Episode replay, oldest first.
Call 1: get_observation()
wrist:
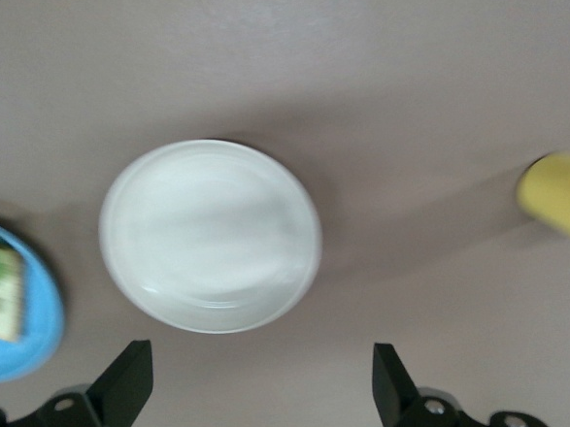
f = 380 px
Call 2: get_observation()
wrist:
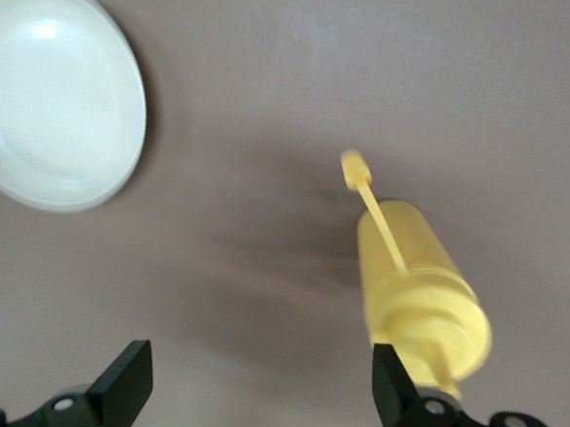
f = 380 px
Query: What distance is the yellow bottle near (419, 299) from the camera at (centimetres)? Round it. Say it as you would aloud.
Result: eighteen centimetres
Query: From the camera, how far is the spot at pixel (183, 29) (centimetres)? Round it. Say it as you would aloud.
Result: thirty-two centimetres
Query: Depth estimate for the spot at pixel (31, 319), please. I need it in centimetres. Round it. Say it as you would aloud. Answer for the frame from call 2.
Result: forty-four centimetres
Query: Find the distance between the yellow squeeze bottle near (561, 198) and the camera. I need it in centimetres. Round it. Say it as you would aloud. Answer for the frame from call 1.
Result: thirty-one centimetres
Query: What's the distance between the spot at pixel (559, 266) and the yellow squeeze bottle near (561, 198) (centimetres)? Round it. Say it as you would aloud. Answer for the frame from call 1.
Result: thirteen centimetres
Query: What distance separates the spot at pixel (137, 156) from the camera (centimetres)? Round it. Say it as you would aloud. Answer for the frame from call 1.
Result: thirty-four centimetres
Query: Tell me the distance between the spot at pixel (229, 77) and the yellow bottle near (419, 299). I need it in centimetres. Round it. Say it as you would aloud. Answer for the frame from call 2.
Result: twenty-four centimetres
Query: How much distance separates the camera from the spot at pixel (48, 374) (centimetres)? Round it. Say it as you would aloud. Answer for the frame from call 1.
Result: forty-three centimetres
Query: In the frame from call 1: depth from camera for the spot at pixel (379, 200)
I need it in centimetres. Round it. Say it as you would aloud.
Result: thirty-seven centimetres
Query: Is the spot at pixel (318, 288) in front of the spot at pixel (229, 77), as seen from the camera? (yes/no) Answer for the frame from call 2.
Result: no
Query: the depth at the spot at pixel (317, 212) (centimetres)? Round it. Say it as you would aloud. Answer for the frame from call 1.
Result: thirty-seven centimetres
